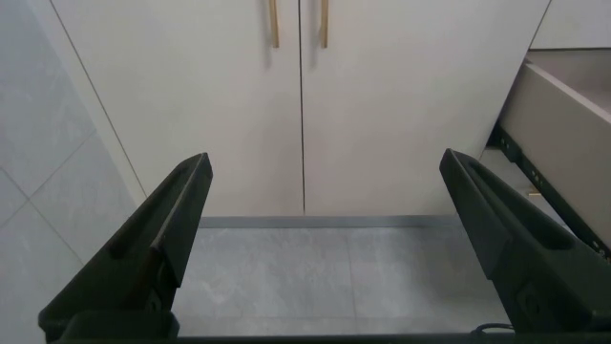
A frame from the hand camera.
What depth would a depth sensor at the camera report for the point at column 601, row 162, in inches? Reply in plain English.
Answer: Relative to the camera, the point at column 601, row 162 sits at a depth of 16.9 in.
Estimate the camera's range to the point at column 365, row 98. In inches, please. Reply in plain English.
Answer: Relative to the camera, the point at column 365, row 98 sits at a depth of 24.1 in.
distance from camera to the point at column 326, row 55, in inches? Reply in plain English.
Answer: The camera sees the point at column 326, row 55 at a depth of 21.7 in.
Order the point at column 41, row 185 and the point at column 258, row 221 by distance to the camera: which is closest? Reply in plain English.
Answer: From the camera's viewpoint, the closer of the point at column 41, row 185 and the point at column 258, row 221 is the point at column 41, row 185.
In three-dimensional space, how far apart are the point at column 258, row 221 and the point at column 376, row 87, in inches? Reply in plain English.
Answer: Measured in 3D, the distance from the point at column 258, row 221 to the point at column 376, row 87 is 21.7 in.
